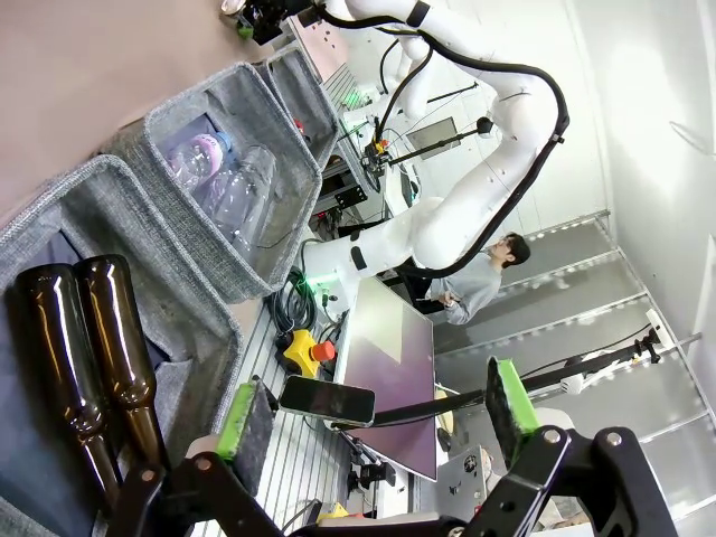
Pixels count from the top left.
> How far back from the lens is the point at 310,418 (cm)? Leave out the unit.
81.8
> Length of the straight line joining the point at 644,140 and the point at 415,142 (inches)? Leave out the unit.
65.0
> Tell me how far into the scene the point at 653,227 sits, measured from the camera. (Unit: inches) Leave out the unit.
95.4
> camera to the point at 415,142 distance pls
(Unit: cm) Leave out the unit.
256.1
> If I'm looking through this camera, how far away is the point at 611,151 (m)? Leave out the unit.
2.762
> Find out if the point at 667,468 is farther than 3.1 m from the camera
No.
